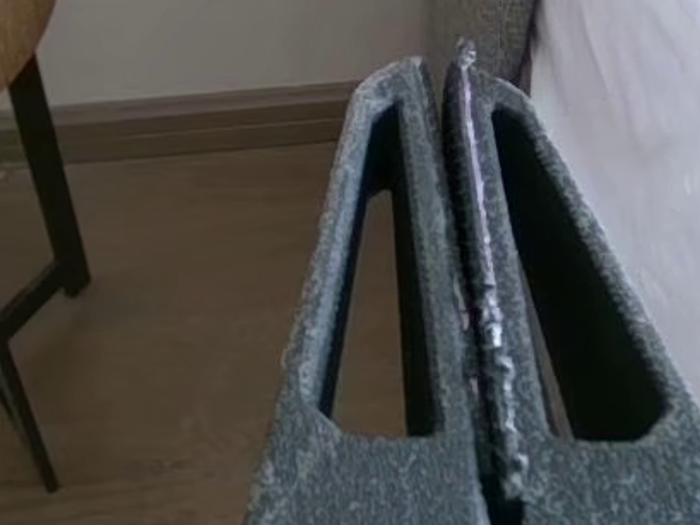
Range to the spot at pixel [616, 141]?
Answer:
About 0.665 meters
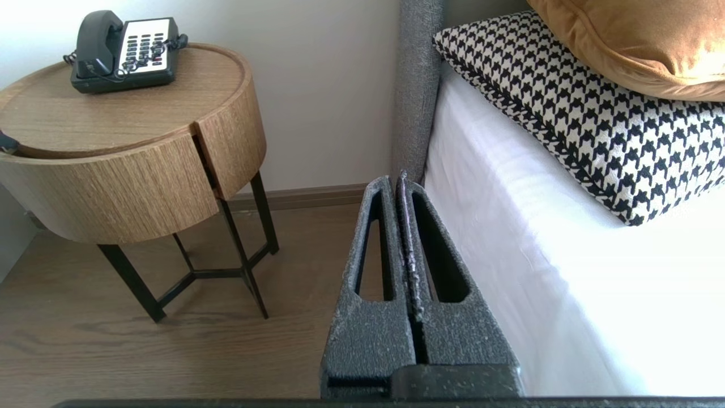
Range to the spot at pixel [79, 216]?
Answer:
About 0.542 meters
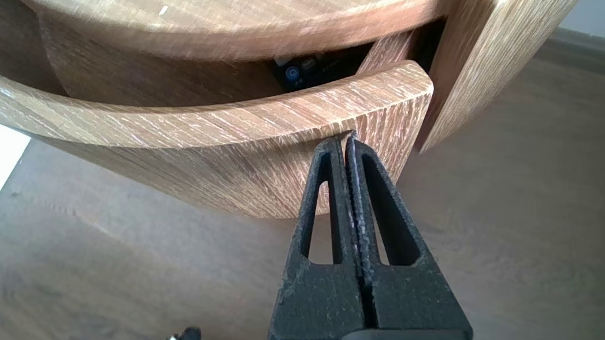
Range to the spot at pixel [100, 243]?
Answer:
About 0.793 meters
